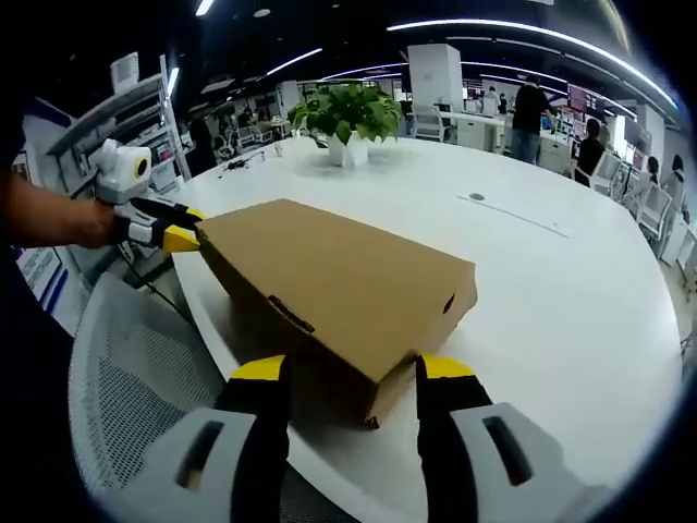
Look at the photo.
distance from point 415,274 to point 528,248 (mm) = 335
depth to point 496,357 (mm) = 197
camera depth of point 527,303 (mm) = 239
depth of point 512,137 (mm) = 1888
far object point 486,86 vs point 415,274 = point 486,86
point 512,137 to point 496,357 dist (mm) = 2842
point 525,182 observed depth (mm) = 554
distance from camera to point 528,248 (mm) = 321
